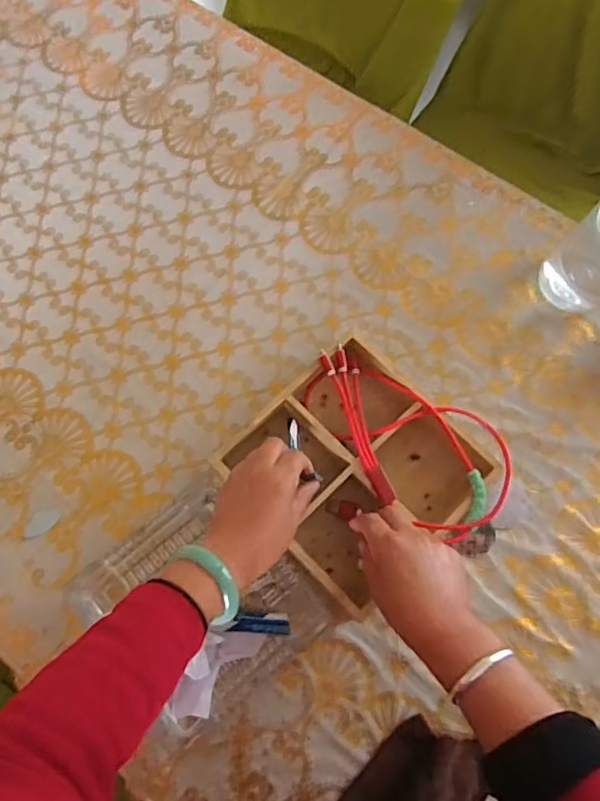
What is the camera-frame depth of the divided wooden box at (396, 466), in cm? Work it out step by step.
Edge pixels: (321, 353), (481, 530)
Real size across the view ≈ 23.4 cm
Apparent size = √((481 − 321)² + (530 − 353)²) = 239 px
Focal length ≈ 560 px
Depth = focal length × real size / apparent size = 560 × 23.4 / 239 = 54.8 cm
